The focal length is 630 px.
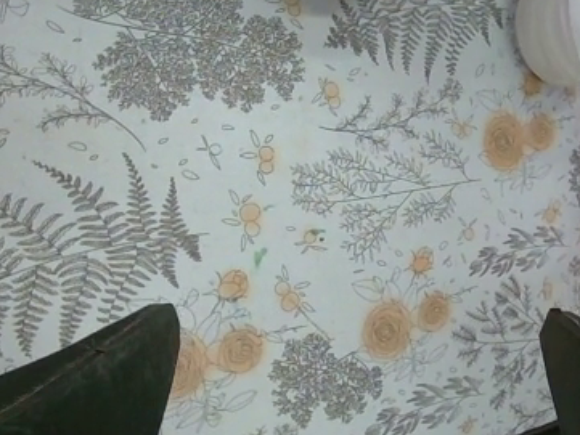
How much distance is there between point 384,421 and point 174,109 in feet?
0.807

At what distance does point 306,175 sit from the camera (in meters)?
0.395

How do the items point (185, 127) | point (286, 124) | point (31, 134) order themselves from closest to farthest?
point (31, 134)
point (185, 127)
point (286, 124)

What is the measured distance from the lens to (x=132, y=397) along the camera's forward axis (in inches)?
4.88

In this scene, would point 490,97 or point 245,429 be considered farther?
point 490,97

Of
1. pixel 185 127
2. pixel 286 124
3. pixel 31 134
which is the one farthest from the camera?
pixel 286 124

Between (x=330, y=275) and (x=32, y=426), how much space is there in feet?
1.052

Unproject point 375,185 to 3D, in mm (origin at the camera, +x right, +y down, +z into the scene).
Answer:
(57, -21, 418)

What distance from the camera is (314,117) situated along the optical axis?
0.397 m

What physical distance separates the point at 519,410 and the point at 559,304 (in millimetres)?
94

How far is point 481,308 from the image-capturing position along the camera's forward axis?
18.19 inches

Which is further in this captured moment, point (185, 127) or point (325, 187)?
point (325, 187)

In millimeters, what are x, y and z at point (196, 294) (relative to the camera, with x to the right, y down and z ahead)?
(-52, 44, 366)

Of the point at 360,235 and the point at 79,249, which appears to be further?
the point at 360,235

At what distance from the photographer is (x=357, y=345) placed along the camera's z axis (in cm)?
41.4

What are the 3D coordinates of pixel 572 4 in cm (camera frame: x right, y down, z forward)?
(19.8, -15.0, 42.6)

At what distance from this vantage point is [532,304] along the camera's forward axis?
19.16 inches

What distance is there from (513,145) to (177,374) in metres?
0.298

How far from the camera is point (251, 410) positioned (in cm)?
38.2

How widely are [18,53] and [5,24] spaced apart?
1.4 centimetres

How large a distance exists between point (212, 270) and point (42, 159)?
106 mm

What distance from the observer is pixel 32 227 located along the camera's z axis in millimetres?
330

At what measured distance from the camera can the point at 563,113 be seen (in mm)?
497
